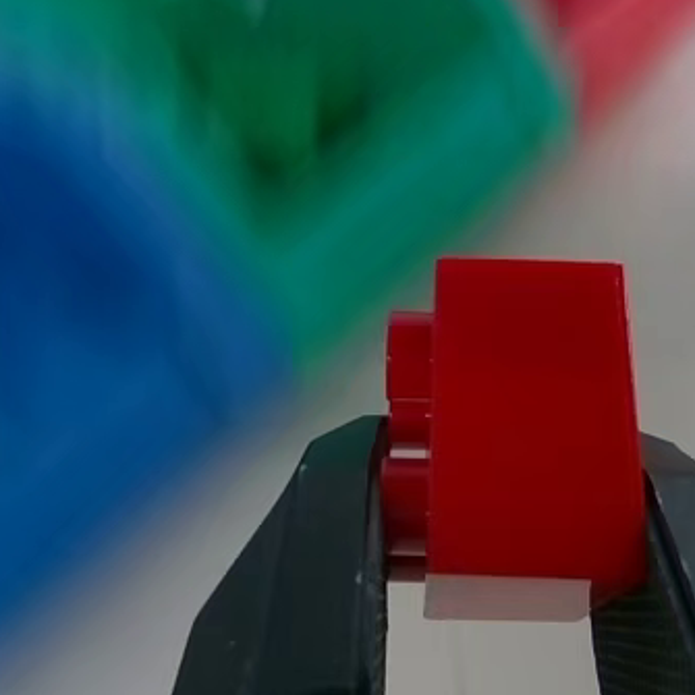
For my lab report, what is the width of the small red studded plastic brick near (527, 420)?
a: 26 millimetres
b: 6 millimetres
c: 51 millimetres
d: 13 millimetres
Answer:
a: 26 millimetres
Give me the longest visible dimension of the small red studded plastic brick near (527, 420).
a: 36 millimetres
b: 24 millimetres
c: 16 millimetres
d: 11 millimetres
Answer:
a: 36 millimetres
I want to know how far the small red studded plastic brick near (527, 420) is from the camera.
a: 76 millimetres
b: 45 millimetres
Answer:
a: 76 millimetres
